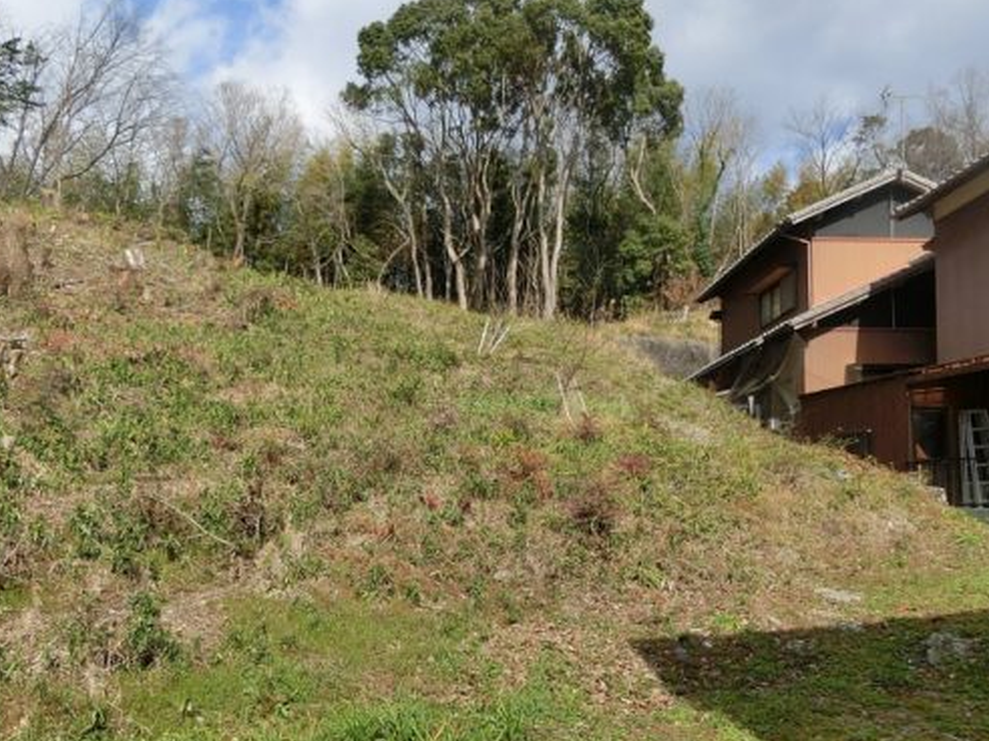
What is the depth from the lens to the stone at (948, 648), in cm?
655.5
